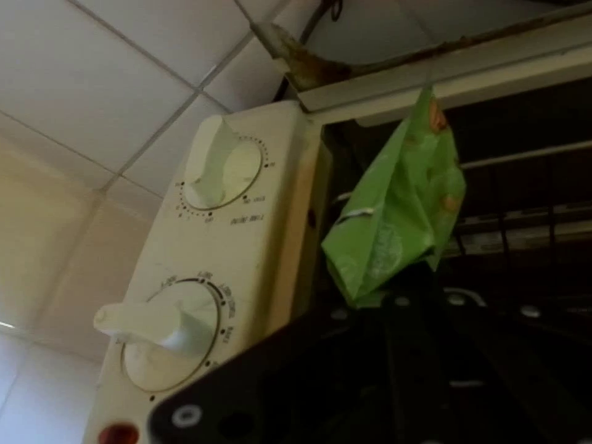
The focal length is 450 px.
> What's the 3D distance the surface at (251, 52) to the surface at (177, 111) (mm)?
68
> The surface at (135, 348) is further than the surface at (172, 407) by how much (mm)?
90
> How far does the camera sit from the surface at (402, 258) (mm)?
143
